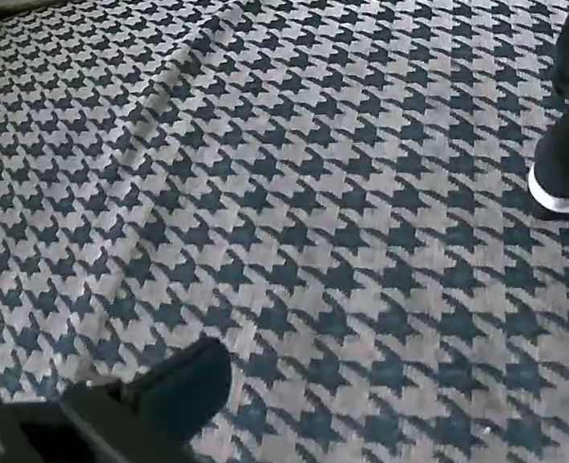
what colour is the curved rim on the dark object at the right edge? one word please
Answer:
white
Kindly provide the distance between point 224,46 and point 495,462. [millimeters]
Answer:
I get 308 mm.
Of the two, point 224,46 and the houndstooth bed cover at 266,164, which is closest to the camera?
Answer:
The closer one is the houndstooth bed cover at 266,164.
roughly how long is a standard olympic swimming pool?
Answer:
50 metres
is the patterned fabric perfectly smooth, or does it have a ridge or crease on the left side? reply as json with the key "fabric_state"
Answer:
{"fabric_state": "creased"}
Estimate depth: point 474,128. [millimeters]
Answer:
Approximately 284 mm.
How long would a straight line from the houndstooth bed cover at 266,164 to point 280,300 be in millimeters?
Answer:
Best guess: 85 mm.
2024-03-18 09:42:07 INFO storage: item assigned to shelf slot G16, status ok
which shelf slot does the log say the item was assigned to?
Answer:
the item was assigned to shelf slot G16.
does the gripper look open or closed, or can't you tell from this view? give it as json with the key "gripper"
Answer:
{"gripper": "can't tell"}
